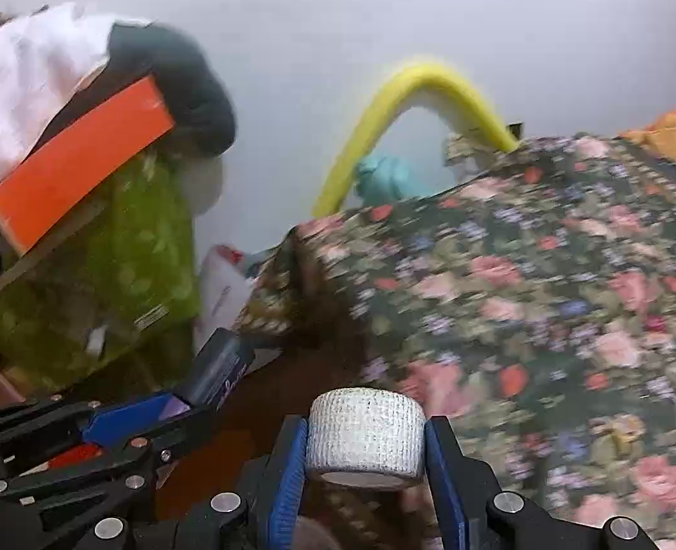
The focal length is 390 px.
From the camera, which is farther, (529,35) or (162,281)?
(529,35)

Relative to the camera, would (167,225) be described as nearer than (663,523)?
No

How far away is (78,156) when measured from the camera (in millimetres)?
395

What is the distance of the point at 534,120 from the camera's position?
3.852 ft

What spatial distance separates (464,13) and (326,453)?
3.858 ft

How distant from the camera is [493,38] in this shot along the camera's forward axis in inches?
37.66

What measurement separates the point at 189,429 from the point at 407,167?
864 millimetres

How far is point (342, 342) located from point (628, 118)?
1714 millimetres

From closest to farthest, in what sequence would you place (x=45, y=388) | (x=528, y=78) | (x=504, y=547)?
(x=504, y=547) → (x=45, y=388) → (x=528, y=78)

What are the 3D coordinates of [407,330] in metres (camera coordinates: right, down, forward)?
(0.057, 0.045, 0.319)

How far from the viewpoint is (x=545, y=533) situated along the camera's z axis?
0.054m

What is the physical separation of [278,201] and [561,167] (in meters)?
0.769

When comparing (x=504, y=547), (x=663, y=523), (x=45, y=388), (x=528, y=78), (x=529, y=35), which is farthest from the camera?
(x=528, y=78)

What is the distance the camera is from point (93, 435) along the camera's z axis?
5.67 inches

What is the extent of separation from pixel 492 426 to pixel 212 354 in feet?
0.704

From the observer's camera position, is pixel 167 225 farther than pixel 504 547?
Yes

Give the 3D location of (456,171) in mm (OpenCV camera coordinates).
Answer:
(378, -344, 1211)

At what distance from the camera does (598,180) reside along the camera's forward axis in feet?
1.568

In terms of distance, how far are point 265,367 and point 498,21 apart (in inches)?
46.75

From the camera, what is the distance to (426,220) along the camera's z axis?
1.442 feet

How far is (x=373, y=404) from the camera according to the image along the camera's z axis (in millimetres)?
109

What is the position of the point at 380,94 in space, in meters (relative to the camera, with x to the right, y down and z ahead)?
(0.105, -0.488, 0.971)

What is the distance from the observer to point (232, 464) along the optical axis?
2.510 ft
